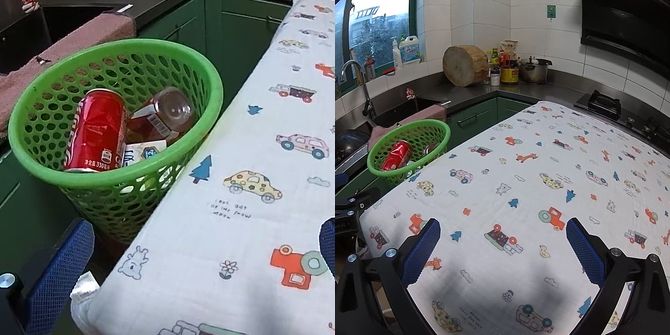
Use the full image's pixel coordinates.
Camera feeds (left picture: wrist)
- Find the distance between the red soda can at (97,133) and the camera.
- The red soda can at (97,133) sits about 29.3 cm away.
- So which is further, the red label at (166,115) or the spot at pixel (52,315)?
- The red label at (166,115) is farther.
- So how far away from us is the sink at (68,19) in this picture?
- Roughly 71.0 cm.
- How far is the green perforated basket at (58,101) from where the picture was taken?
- Around 40.7 cm.
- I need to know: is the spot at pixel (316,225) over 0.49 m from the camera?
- No.
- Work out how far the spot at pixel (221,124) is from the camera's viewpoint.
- Roughly 28.6 cm.
